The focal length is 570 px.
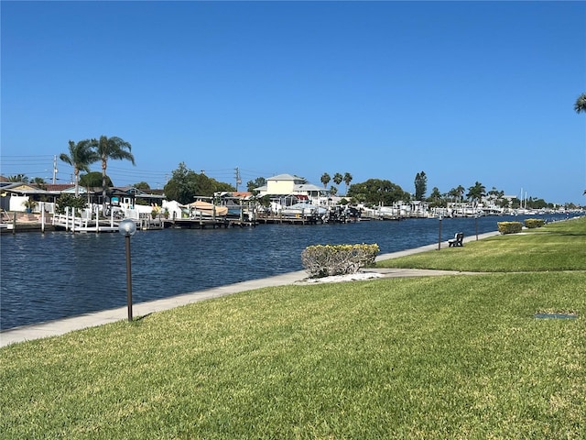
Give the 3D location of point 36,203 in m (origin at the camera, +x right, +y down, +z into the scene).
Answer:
(-36.01, -2.25, 79.38)

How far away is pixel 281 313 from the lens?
10.8 m

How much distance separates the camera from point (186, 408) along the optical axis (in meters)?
5.71

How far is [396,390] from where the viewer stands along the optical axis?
586 cm

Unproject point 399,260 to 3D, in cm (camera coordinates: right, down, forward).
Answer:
(455, 174, 2417)

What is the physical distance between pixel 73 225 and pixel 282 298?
177 feet

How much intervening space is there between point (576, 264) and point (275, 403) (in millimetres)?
16788

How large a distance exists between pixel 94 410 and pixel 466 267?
16.8 m

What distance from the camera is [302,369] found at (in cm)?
671

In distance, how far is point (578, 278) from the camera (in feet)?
44.3

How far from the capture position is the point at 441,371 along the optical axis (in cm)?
635

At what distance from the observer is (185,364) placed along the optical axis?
739cm

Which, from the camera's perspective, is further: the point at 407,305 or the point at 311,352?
the point at 407,305

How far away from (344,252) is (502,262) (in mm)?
6840

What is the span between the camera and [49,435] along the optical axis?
5.23 m

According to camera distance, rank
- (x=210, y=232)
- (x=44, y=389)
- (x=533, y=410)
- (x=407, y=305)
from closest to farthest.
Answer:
(x=533, y=410), (x=44, y=389), (x=407, y=305), (x=210, y=232)

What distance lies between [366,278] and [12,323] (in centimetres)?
1019

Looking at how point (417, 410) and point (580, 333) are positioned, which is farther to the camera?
point (580, 333)

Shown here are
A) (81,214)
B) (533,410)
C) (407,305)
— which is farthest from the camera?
(81,214)

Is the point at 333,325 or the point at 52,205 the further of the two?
the point at 52,205

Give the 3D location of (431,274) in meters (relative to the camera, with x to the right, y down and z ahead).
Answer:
(4.49, 1.76, 18.33)

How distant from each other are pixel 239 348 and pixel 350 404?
2.80m

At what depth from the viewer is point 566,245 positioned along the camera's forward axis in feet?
93.2
